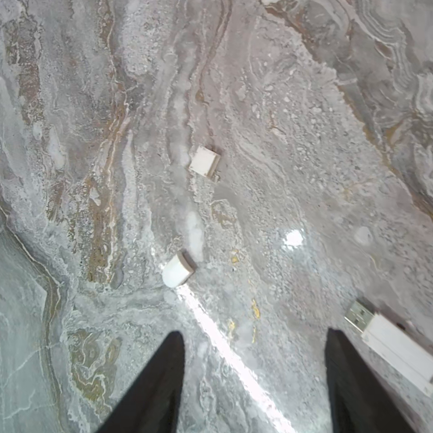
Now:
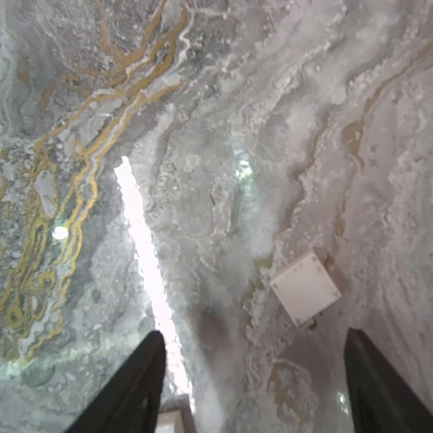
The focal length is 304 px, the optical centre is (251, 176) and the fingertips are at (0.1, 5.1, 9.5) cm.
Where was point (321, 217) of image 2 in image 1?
[202, 133]
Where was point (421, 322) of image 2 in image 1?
[259, 147]
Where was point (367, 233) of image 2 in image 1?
[222, 127]
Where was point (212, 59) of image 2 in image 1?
[138, 103]
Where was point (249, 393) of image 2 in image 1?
[207, 226]
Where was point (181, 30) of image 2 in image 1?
[123, 101]
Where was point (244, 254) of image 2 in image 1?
[180, 168]
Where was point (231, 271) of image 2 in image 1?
[178, 178]
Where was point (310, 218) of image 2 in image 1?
[198, 136]
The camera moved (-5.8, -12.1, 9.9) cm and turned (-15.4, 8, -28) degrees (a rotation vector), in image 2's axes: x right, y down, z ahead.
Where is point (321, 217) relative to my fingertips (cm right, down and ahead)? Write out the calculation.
Same point in image 1: (202, 133)
Lens distortion: small
Without the rotation = (202, 133) rotated by (15.4, -8, 28) degrees = (203, 13)
Shift in y = 13 − 217 = -204 px
Pixels from centre = 13 − 176 = -163 px
Depth = (focal length × move down − pixels from centre × move ahead) / shift = (304 × (-12.1) − (-163) × 9.9) / (-204) = (-3678.4 − (-1613.7)) / (-204) = -2064.7 / (-204) = 10.1 cm
Right of the camera = (x − centre x) × depth / focal length = (321 − 251) × 10.1 / 304 = 2.3 cm
Down from the camera = (y − centre y) × depth / focal length = (217 − 176) × 10.1 / 304 = 1.4 cm
From the fingertips = (right, down, depth) − fingertips = (2.3, 1.4, 10.1) − (0.1, 5.1, 9.5) = (2.2, -3.7, 0.6) cm
If I closed now, would that point be between the fingertips? no
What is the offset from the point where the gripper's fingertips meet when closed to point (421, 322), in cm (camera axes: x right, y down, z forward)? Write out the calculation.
Same point in image 1: (259, 147)
Lens distortion: small
Without the rotation = (259, 147) rotated by (15.4, -8, 28) degrees = (251, 61)
Shift in y = 61 − 322 = -261 px
Pixels from centre = 61 − 176 = -115 px
Depth = (focal length × move down − pixels from centre × move ahead) / shift = (304 × (-12.1) − (-115) × 9.9) / (-261) = (-3678.4 − (-1138.5)) / (-261) = -2539.9 / (-261) = 9.7 cm
Right of the camera ≈ 5.5 cm
Down from the camera ≈ 4.4 cm
From the fingertips = (right, down, depth) − fingertips = (5.5, 4.4, 9.7) − (0.1, 5.1, 9.5) = (5.4, -0.7, 0.2) cm
If I closed now, would that point be between the fingertips? no
